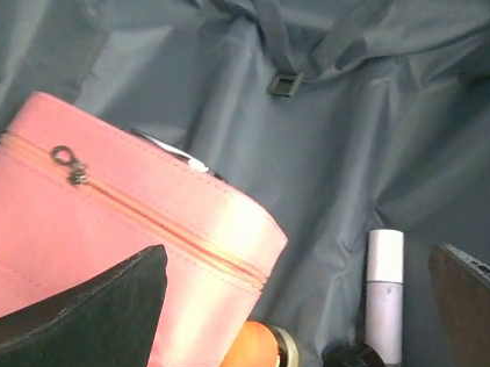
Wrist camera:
Suppose the image is mirrored so that its left and right trade places. Is the white tube then on the right or left side?
=> Left
Tearing strips off a print of this image starting at its top, which of the white tube or the orange-lidded jar is torn away first?
=> The white tube
If this photo were flipped vertically, top to bottom, would the orange-lidded jar be on the left or right side of the white tube?
=> Left
